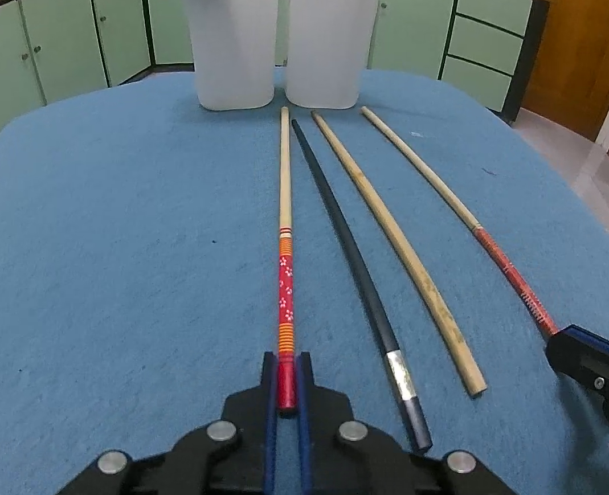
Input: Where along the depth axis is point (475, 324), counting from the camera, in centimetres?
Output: It's roughly 14.5 cm from the lens.
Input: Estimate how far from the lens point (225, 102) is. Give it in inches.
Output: The camera is 10.6 in from point (225, 102).
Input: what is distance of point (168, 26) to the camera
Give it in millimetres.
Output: Roughly 1639 mm.
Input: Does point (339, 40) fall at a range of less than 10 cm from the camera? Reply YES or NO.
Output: NO.
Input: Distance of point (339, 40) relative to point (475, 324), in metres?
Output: 0.224 m or so.
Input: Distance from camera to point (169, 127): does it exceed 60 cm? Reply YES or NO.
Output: NO.
